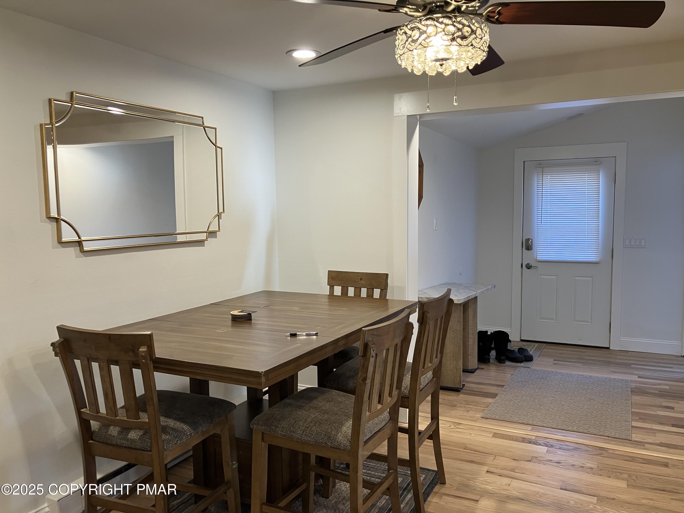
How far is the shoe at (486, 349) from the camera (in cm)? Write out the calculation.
Opposite edges: (485, 330), (485, 363)
Actual span across the view ≈ 32.9 cm
Apparent span = 363 - 330 = 33 px
Focal length ≈ 550 px
Depth = focal length × actual span / apparent span = 550 × 32.9 / 33 = 548.3 cm
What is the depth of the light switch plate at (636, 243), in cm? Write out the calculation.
Opposite edges: (623, 242), (645, 243)
Actual span across the view ≈ 22.8 cm
Apparent span = √((645 - 623)² + (243 - 242)²) = 22 px
Depth = focal length × actual span / apparent span = 550 × 22.8 / 22 = 570.0 cm
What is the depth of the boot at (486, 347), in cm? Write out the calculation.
Opposite edges: (485, 330), (485, 363)
Actual span across the view ≈ 32.9 cm
Apparent span = 363 - 330 = 33 px
Depth = focal length × actual span / apparent span = 550 × 32.9 / 33 = 548.3 cm
